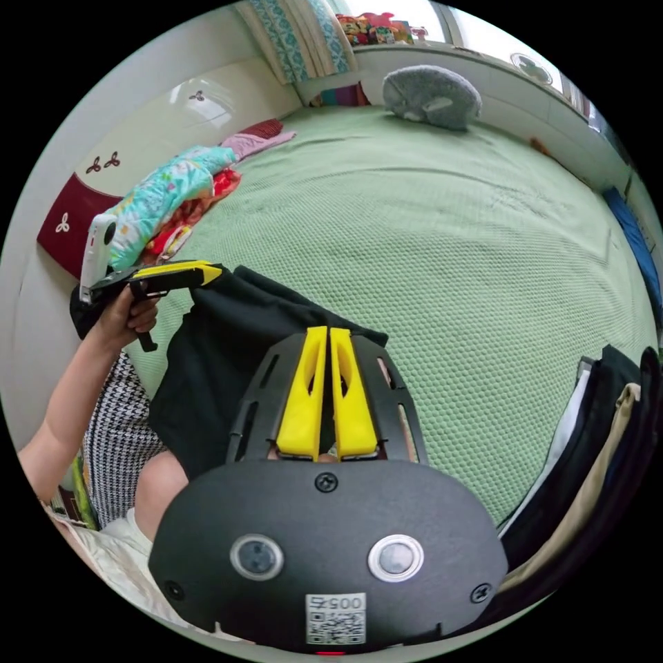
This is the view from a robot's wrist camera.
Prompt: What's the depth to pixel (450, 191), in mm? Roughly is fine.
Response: ~249 mm

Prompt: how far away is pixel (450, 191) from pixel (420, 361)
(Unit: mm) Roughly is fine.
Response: ~314 mm

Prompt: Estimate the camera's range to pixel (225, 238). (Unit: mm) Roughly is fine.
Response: ~340 mm

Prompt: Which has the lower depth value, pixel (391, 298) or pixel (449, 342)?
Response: Pixel (449, 342)

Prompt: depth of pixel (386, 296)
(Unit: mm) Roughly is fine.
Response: ~218 mm

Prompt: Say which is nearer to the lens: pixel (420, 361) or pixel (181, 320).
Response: Pixel (420, 361)

